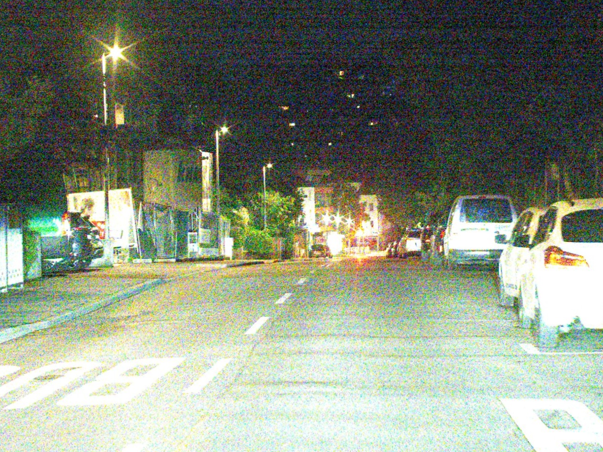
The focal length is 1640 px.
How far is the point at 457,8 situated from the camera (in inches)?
1686

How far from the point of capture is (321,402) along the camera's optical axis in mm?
12067

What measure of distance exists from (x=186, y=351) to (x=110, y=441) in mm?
6600

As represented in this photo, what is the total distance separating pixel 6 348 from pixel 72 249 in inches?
758

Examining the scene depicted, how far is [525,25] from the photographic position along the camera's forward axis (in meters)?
45.7

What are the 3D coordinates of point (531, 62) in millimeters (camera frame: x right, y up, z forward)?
(7048, 4974, 50245)

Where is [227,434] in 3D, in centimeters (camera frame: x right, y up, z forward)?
(-47, -132, 1053)

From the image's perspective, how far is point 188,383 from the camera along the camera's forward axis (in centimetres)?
1385

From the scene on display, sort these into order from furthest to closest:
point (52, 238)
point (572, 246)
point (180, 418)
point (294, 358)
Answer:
point (52, 238) → point (572, 246) → point (294, 358) → point (180, 418)

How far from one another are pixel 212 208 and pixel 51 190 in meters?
34.7

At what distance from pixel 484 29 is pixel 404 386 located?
3066 cm

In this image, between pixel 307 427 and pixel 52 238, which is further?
pixel 52 238

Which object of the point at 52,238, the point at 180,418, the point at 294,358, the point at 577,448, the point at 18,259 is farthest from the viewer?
the point at 52,238

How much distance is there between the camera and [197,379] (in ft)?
46.6

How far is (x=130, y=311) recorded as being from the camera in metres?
24.7

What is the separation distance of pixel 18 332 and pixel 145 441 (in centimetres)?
1024

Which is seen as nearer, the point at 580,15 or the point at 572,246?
the point at 572,246

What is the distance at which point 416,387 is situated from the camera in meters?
13.3

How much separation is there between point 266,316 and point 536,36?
2614 cm

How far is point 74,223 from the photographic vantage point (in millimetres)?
37652

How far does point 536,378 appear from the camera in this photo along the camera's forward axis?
45.4 feet

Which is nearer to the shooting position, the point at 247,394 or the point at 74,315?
the point at 247,394

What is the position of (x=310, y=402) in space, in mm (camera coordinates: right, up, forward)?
(70, -1296, 12142)
